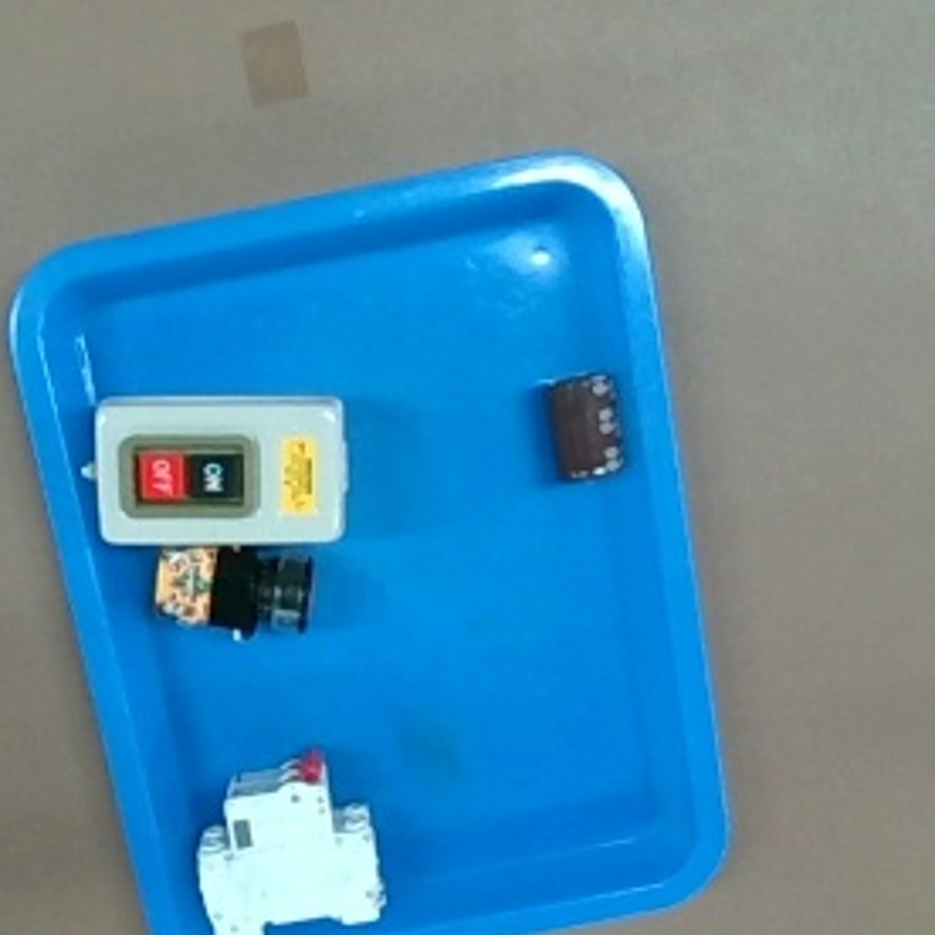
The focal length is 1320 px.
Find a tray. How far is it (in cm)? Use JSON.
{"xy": [492, 675], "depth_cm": 60.5}
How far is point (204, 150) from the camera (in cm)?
55.5
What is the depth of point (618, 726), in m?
0.611
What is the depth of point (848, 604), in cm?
60.1
